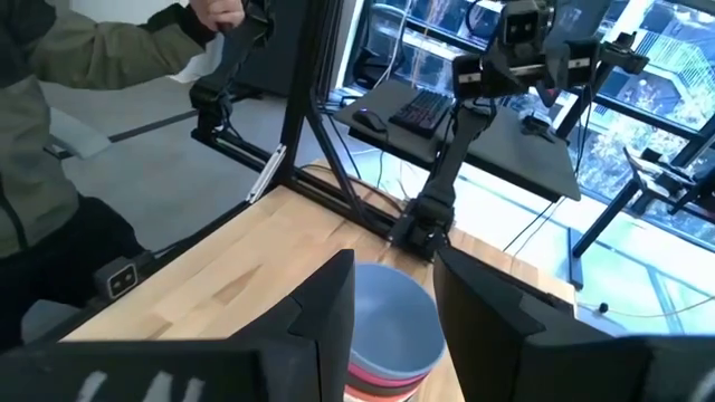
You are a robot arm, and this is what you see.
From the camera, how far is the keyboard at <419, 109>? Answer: 1.36 m
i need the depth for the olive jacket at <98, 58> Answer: 0.69 m
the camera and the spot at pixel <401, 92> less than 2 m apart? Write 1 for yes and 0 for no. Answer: 1
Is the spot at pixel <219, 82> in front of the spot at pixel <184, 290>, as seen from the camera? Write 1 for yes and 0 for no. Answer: 0
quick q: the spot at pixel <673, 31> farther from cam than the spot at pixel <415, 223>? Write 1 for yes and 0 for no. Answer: 1
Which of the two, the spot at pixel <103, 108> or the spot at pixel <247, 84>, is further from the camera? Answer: the spot at pixel <247, 84>
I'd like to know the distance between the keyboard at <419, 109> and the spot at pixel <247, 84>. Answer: 2.36 m
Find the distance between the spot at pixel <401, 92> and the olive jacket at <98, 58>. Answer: 1.10 m
